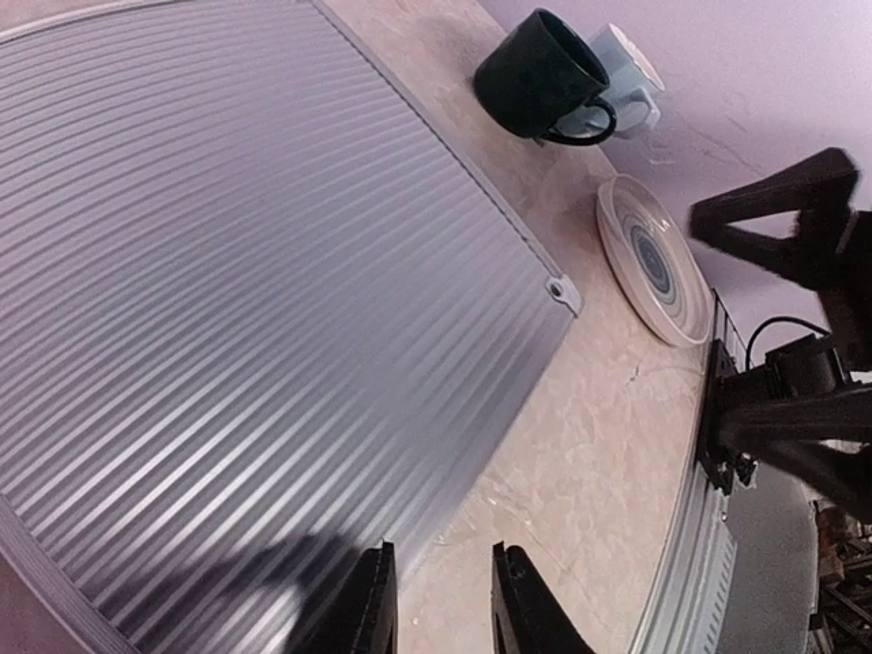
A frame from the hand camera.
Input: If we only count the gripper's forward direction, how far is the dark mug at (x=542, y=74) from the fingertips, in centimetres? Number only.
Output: 31.9
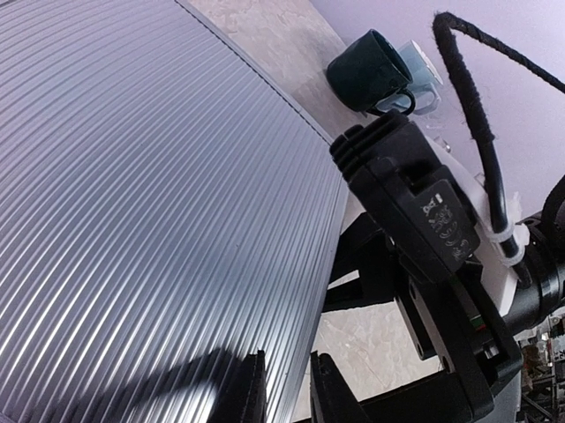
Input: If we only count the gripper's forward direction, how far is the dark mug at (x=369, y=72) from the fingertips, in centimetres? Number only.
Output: 31.9
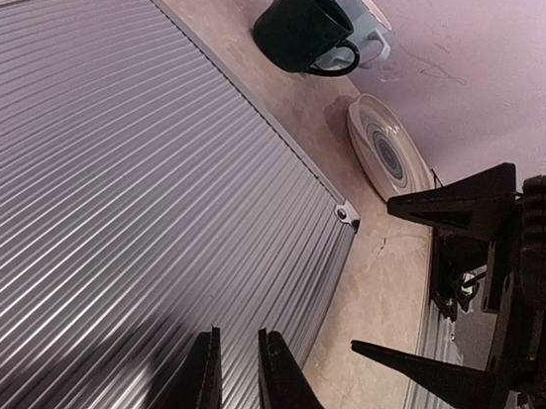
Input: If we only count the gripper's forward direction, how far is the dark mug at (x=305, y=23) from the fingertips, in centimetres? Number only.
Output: 30.6
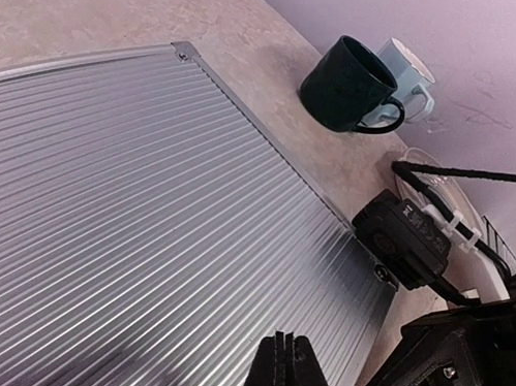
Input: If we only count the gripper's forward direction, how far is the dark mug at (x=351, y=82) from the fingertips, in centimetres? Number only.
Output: 31.7
